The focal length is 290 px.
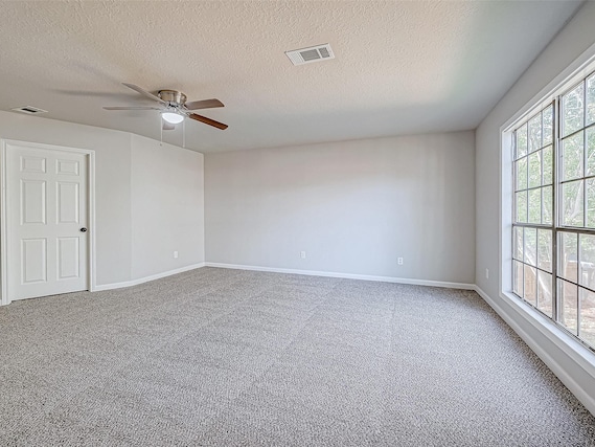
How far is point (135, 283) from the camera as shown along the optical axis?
476 centimetres

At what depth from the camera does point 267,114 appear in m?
3.76

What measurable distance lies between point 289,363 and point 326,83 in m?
2.57

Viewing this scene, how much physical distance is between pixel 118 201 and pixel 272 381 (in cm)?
391

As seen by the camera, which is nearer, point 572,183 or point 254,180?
point 572,183

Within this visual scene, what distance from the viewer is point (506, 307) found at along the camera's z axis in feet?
10.5

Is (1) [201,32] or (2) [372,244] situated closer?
(1) [201,32]

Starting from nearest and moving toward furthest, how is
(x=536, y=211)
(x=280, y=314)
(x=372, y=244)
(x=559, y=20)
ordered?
(x=559, y=20)
(x=536, y=211)
(x=280, y=314)
(x=372, y=244)

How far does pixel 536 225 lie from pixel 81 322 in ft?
15.4

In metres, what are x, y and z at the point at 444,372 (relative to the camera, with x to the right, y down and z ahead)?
(1.12, 1.13, 2.21)

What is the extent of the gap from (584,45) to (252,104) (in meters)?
2.80

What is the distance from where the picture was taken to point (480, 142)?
4.17 m

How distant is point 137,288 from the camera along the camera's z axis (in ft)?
14.8

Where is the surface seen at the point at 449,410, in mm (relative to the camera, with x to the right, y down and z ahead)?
(921, 1137, 1773)

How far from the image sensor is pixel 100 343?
2638 mm

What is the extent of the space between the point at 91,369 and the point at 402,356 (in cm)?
248

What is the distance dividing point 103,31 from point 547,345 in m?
4.05

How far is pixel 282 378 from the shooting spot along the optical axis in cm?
211

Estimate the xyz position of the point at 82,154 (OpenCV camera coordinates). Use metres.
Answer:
(-3.20, -1.03, 4.29)

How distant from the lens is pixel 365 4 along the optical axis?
69.8 inches

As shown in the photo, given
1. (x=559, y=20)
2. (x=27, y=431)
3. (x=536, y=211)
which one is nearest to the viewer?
(x=27, y=431)

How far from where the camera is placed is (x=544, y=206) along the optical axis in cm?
261

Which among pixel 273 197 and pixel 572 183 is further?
pixel 273 197
